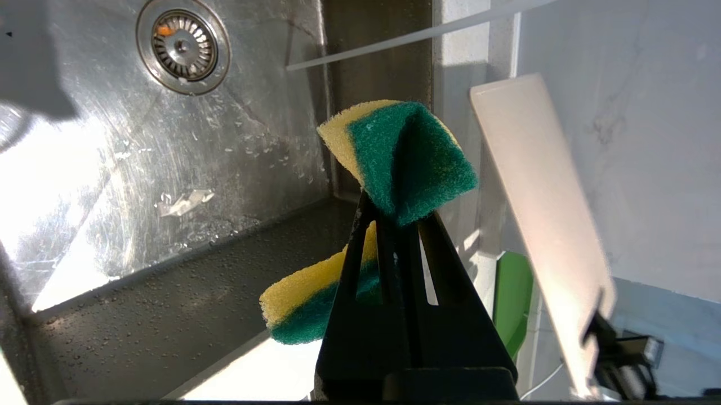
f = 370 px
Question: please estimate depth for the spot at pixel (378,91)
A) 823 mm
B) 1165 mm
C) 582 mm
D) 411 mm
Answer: C

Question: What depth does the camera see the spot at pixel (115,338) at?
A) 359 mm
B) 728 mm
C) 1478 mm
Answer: A

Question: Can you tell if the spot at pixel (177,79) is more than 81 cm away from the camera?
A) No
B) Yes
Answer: A

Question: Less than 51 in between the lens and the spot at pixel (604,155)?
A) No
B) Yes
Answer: B

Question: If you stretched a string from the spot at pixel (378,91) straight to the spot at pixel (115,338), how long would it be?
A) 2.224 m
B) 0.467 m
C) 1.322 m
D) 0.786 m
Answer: B

